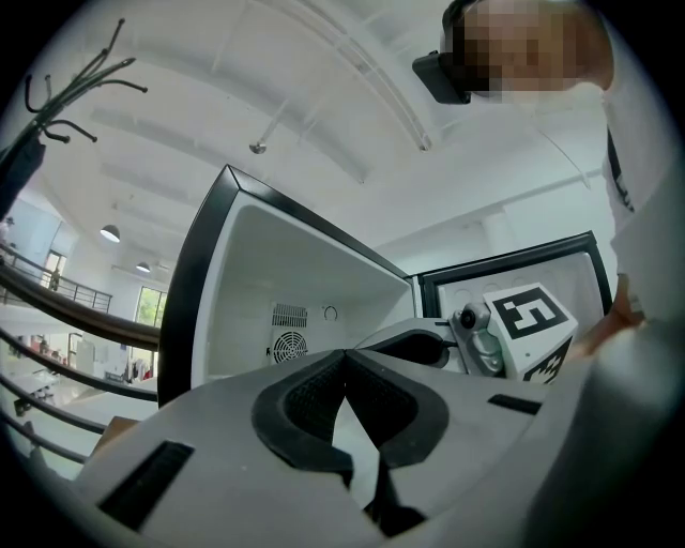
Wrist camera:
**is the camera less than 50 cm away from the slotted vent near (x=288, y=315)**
Yes

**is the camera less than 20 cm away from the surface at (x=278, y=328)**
No

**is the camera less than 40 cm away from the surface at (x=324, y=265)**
Yes

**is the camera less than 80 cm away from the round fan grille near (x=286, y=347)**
Yes

